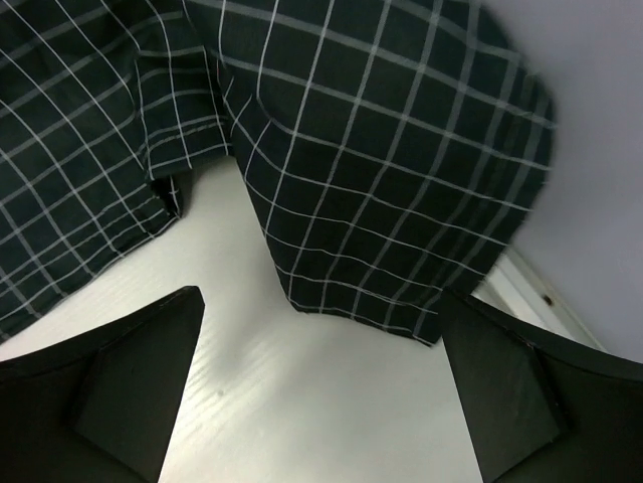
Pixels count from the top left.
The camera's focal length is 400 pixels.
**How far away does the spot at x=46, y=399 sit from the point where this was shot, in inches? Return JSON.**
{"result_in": 2.6}

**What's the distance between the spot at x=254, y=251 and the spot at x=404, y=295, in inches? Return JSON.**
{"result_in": 3.2}

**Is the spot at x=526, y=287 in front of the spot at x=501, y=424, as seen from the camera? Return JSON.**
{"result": false}

